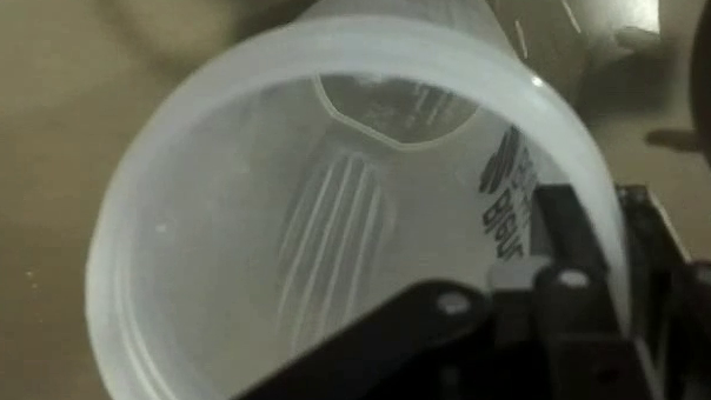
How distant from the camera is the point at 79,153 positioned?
1.208ft

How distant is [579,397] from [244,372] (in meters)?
0.121

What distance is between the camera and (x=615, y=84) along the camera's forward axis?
33.0 centimetres

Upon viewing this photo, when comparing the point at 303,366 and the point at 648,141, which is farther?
the point at 648,141

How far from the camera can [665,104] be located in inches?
13.05

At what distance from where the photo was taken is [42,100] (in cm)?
35.9

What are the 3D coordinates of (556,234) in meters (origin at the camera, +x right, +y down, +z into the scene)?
(0.035, 0.006, 0.147)

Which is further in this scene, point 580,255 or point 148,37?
point 148,37

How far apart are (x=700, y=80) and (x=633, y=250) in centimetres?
21.0

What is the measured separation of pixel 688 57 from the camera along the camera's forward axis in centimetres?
32.1

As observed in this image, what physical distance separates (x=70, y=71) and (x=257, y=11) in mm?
80

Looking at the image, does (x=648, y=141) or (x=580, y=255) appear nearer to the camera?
(x=580, y=255)

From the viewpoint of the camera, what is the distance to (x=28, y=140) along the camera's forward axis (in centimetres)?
36.8

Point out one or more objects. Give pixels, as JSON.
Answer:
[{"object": "bottle", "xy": [216, 244]}]

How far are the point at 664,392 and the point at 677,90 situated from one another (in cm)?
22.7

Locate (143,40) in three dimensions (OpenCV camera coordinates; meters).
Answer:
(-0.081, -0.062, 0.342)

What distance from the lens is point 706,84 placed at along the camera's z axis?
326 mm

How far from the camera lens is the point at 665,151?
34.1 centimetres
